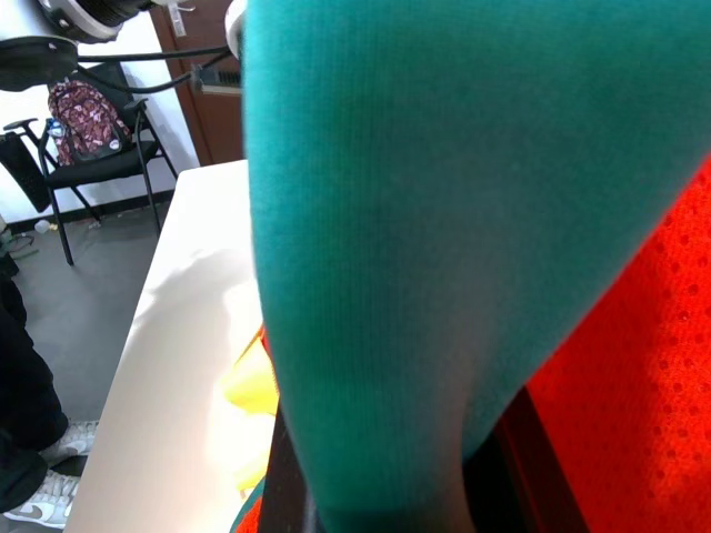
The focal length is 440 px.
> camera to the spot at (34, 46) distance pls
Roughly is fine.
304 millimeters
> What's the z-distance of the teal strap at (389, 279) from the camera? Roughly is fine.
49 millimeters
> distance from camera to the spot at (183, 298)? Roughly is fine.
445 millimeters
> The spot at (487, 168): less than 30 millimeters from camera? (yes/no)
no
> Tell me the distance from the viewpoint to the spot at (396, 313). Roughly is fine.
50 millimeters
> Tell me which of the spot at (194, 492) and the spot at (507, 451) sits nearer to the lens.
the spot at (507, 451)
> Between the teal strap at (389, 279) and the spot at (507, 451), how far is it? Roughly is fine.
33 millimeters
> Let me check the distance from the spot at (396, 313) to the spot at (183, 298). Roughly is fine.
433 millimeters
